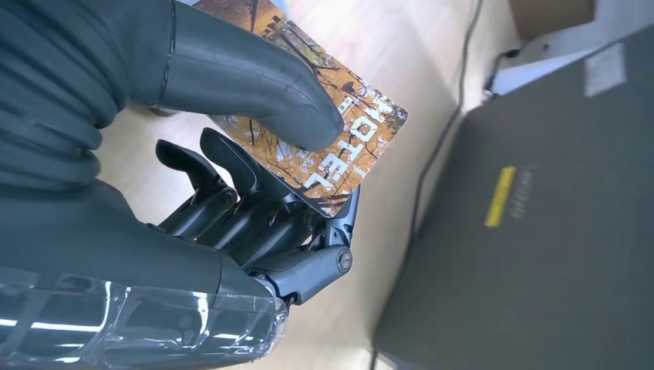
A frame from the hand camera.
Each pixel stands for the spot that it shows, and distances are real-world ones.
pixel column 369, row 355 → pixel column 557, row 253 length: 21.2 cm
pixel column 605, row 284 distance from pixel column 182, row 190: 28.1 cm
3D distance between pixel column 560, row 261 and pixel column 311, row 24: 28.1 cm
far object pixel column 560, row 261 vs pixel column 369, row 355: pixel column 369, row 355
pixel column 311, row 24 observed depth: 30.1 cm
